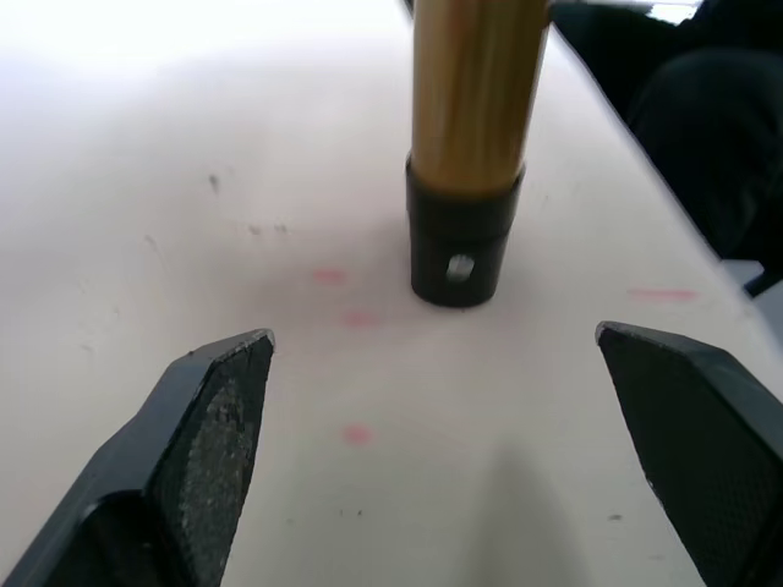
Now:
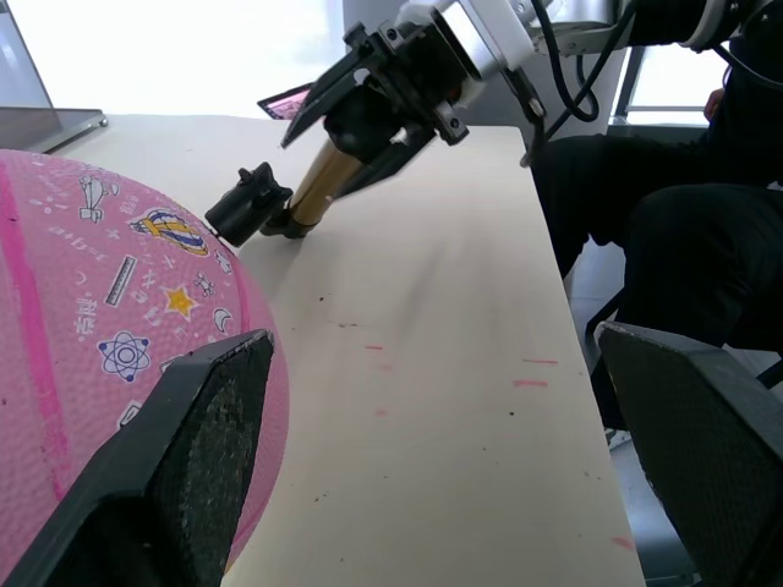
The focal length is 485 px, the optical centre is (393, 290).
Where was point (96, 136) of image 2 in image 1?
out of view
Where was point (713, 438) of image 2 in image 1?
on the gripper
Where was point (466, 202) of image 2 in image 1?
hidden
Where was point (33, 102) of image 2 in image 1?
out of view
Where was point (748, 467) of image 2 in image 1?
on the gripper
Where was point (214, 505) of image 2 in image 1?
on the gripper
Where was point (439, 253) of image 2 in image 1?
hidden
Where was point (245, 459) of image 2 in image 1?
on the gripper
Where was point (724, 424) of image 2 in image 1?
on the gripper
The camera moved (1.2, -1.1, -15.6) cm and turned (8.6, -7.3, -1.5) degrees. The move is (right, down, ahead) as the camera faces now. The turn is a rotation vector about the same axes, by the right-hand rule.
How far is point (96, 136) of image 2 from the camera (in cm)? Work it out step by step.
Match in image 1: out of view, so can't triangulate
Depth ≈ 68.8 cm
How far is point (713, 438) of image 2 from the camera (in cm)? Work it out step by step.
Match in image 1: it moves with the camera, so can't triangulate
Depth ≈ 6.7 cm
